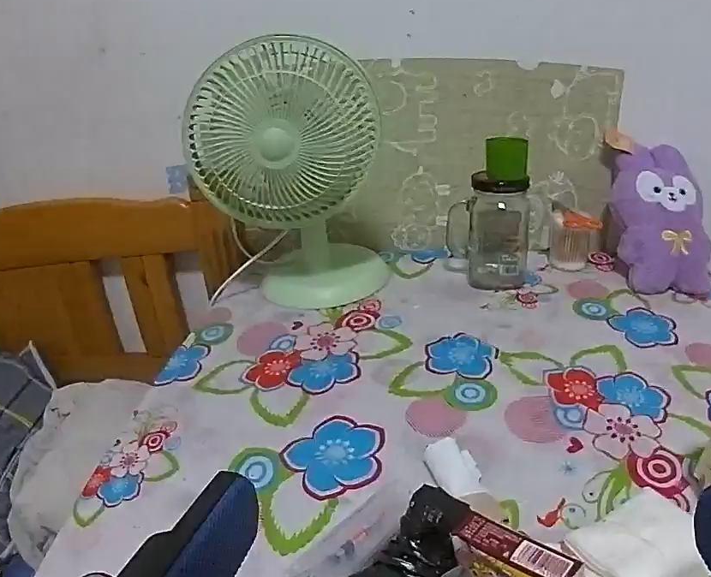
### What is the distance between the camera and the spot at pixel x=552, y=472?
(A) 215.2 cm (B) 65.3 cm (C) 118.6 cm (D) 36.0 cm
D

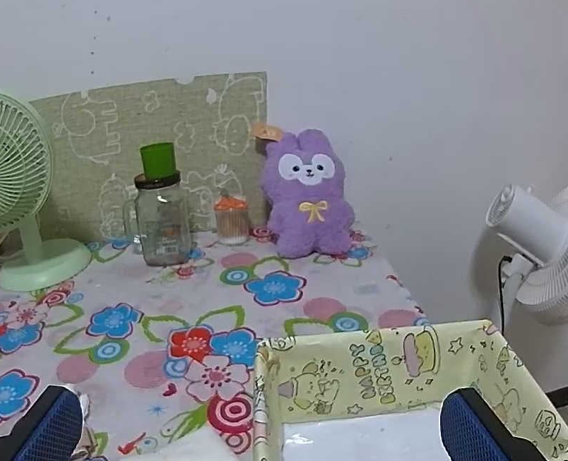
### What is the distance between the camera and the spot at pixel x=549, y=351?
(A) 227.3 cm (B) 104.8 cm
B

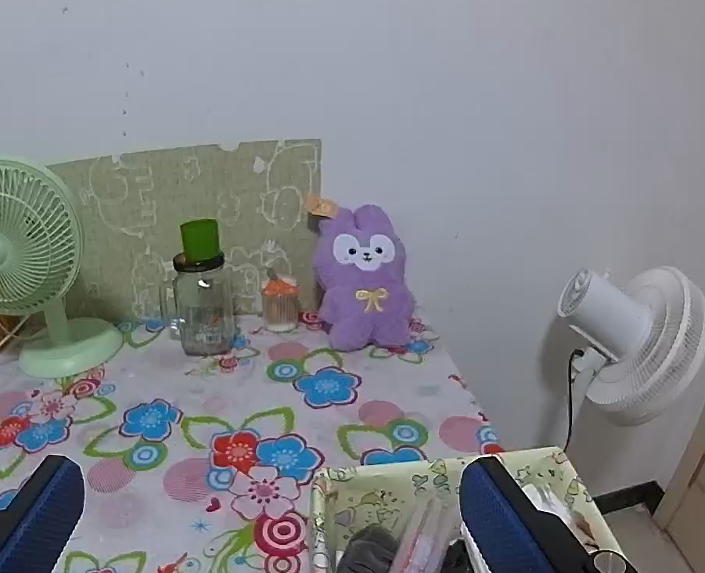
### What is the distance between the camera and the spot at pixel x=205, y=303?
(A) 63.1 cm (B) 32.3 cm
A

